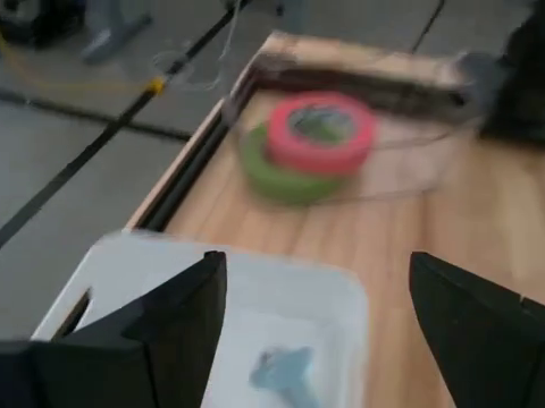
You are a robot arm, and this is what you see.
Operator: How far off is the point at <90, 96> from whoever took this picture, in cm? Round it.
Robot: 205 cm
Operator: The point at <120, 261> is how far from the camera, in cm? Round it.
Robot: 28 cm
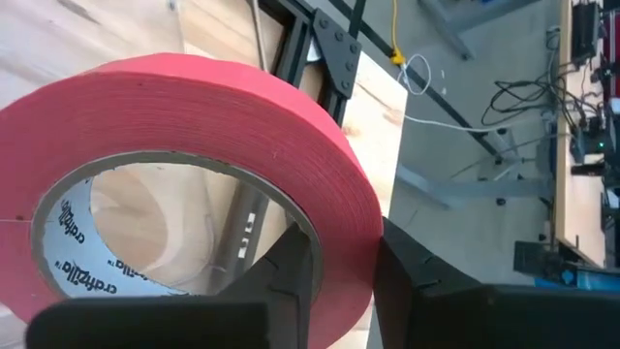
Operator: How far off is the point at <60, 280> from whoever took this picture, in cm? Round it.
Robot: 10 cm
Operator: The point at <143, 188> is how far from the camera, in cm? Round it.
Robot: 20 cm
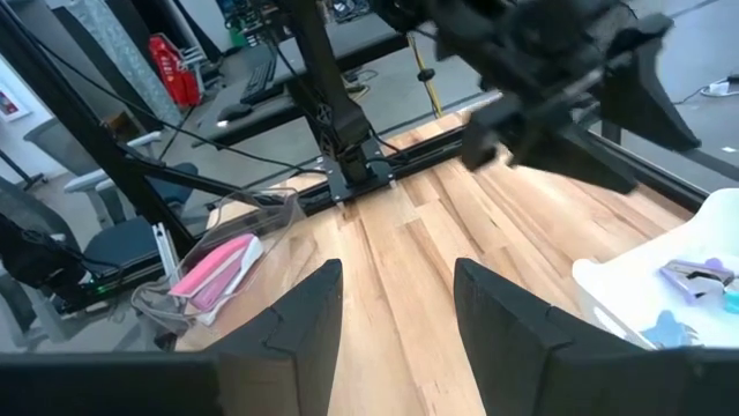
Operator: How far off is the point at <188, 90> from whoever took this picture, in cm? Round it.
Robot: 456 cm
Operator: The point at <665, 170> is how far from the camera, in cm? Round it.
Robot: 50 cm
